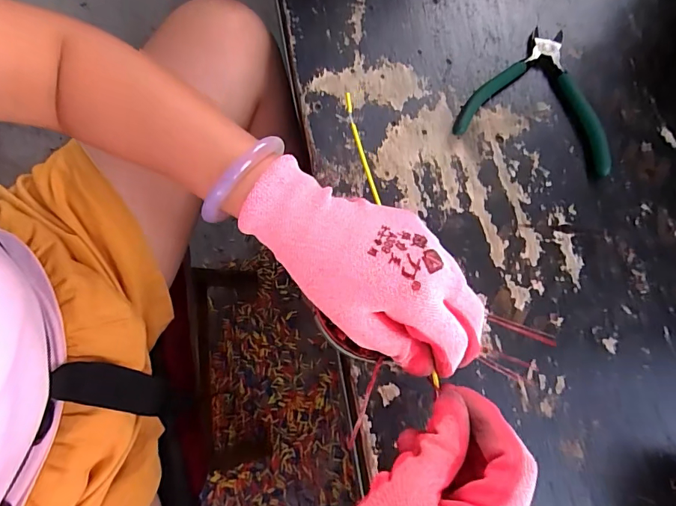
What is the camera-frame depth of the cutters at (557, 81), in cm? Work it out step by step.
Edges: (456, 116), (612, 165)
Actual size across the line of sight ≈ 14.9 cm
Size in the image = √((612 − 456)² + (165 − 116)²) = 164 px
Focal length ≈ 430 px
Distance = focal length × actual size ÷ size in the image = 430 × 14.9 ÷ 164 = 39.1 cm
